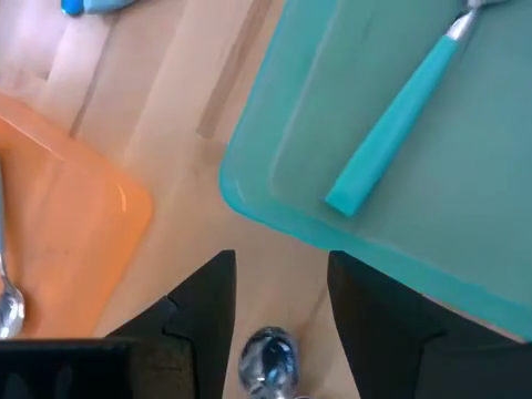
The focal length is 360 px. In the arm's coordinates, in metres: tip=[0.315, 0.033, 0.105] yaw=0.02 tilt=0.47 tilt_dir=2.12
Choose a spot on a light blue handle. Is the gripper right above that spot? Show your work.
Light blue handle: pixel (369, 162)
Going straight down, the gripper lands at: (313, 243)
Gap right in the picture ≈ 0.032 m
Gap up in the picture ≈ 0.046 m
Picture right, in the arm's axes = (cos(yaw), sin(yaw)) = (cos(0.02), sin(0.02)) = (1.000, 0.020)
Picture up, in the arm's axes = (-sin(yaw), cos(yaw)) = (-0.020, 1.000)
Move = gap right · picture right + gap up · picture up = 0.032 · (1.000, 0.020) + 0.046 · (-0.020, 1.000) = (0.031, 0.047) m
Target = tip + move = (0.315, 0.033) + (0.031, 0.047) = (0.346, 0.080) m
Length of the move = √(0.031² + 0.047²) = 0.056 m
Lined up (within 0.02 m)? 0.056 ≥ 0.02, so no
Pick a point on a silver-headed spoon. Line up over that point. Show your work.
Silver-headed spoon: pixel (9, 314)
Going straight down, the gripper lands at: (313, 243)
Gap right in the picture ≈ -0.227 m
Gap up in the picture ≈ -0.056 m
Picture right, in the arm's axes = (cos(yaw), sin(yaw)) = (cos(0.02), sin(0.02)) = (1.000, 0.020)
Picture up, in the arm's axes = (-sin(yaw), cos(yaw)) = (-0.020, 1.000)
Move = gap right · picture right + gap up · picture up = -0.227 · (1.000, 0.020) + (-0.056) · (-0.020, 1.000) = (-0.226, -0.061) m
Target = tip + move = (0.315, 0.033) + (-0.226, -0.061) = (0.089, -0.028) m
Length of the move = √((-0.226)² + (-0.061)²) = 0.234 m
Lined up before the move (within 0.02 m)? 0.234 ≥ 0.02, so no
